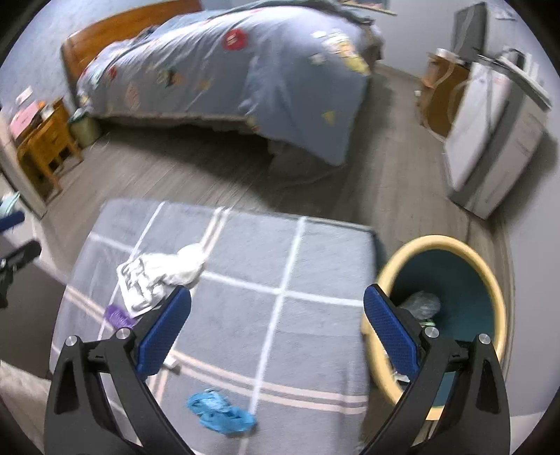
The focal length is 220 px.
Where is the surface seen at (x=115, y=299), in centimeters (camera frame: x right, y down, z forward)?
(-24.7, 10.7, 24.8)

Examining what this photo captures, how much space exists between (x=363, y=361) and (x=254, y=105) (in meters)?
0.546

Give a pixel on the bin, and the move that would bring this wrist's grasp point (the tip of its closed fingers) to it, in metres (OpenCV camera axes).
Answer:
[455, 279], offset (0.302, 0.049, 0.136)

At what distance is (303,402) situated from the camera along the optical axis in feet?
0.585

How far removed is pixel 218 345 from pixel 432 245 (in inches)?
12.39

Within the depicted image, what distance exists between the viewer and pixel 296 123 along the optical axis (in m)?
0.459

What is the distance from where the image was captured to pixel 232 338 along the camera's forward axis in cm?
22.7

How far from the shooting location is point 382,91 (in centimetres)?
131.5

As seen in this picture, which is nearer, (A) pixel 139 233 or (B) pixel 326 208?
(A) pixel 139 233

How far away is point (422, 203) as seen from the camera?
0.636 metres

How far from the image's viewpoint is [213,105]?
548mm

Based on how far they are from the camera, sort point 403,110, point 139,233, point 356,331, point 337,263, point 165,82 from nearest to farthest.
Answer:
1. point 356,331
2. point 337,263
3. point 139,233
4. point 165,82
5. point 403,110

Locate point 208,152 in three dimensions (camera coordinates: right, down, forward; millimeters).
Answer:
(-280, -314, 806)

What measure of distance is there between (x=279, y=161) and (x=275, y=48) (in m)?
0.335

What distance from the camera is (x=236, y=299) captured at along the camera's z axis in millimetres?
255

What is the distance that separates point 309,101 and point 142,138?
100.2cm

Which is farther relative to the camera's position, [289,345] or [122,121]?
[122,121]

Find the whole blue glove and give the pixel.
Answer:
(221, 413)

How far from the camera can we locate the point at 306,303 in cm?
24.6
